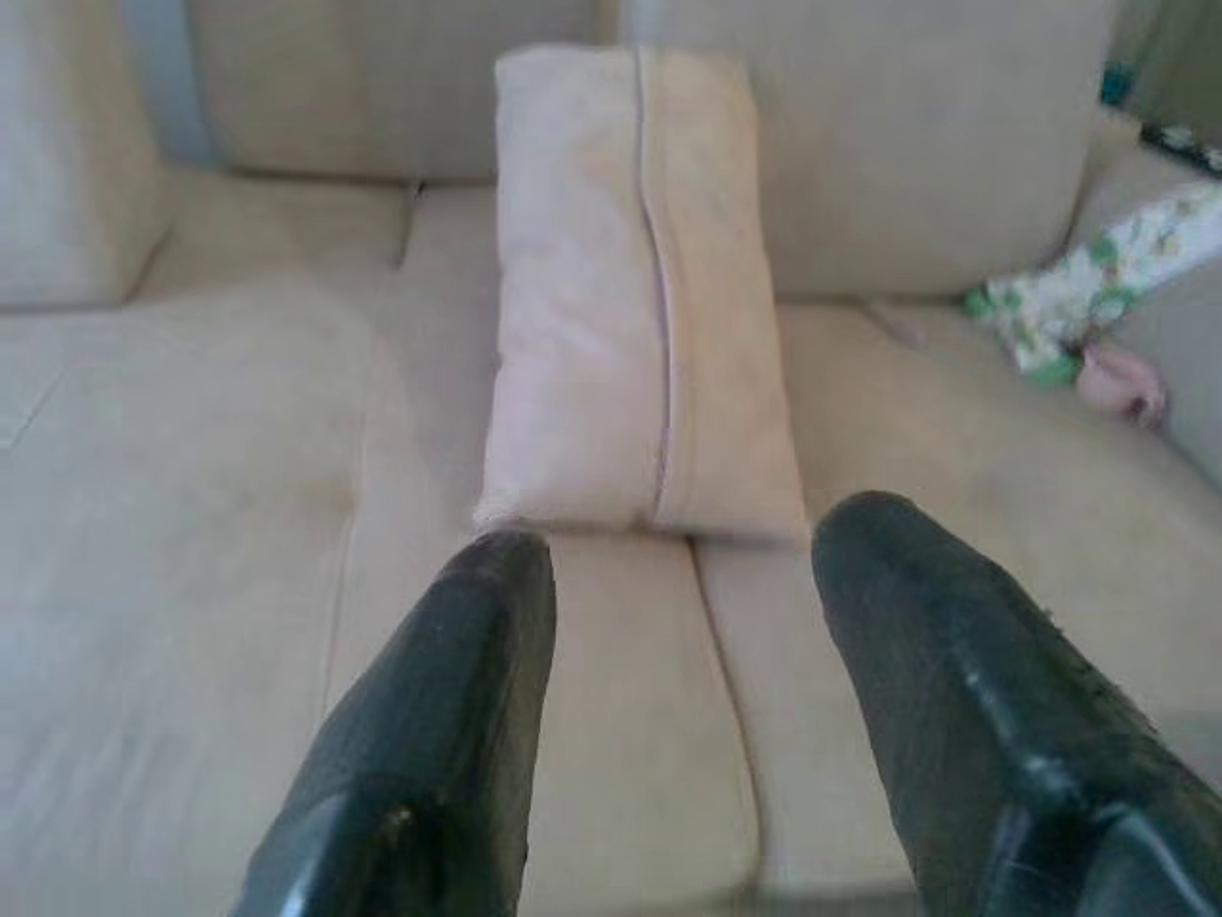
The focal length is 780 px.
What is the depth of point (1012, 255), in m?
0.976
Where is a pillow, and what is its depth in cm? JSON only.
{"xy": [642, 411], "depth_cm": 60.0}
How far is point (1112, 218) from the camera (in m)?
0.937
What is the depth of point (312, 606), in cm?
57.9
